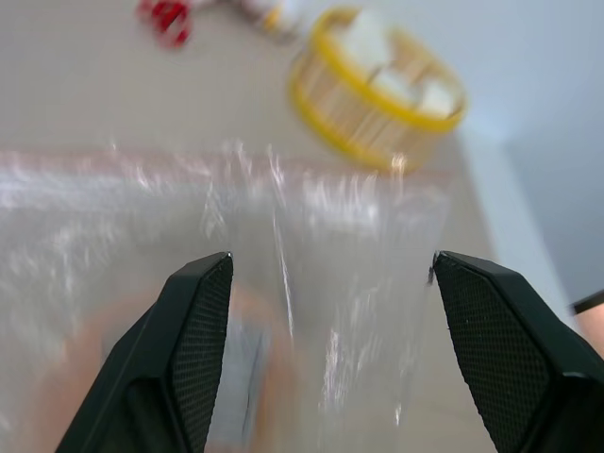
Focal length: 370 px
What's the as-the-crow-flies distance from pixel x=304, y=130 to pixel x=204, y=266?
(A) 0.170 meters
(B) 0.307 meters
(B) 0.307 meters
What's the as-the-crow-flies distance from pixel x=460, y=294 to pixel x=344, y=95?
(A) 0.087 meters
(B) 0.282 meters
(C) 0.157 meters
(B) 0.282 meters
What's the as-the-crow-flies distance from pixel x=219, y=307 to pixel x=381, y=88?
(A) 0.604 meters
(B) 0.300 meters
(B) 0.300 meters
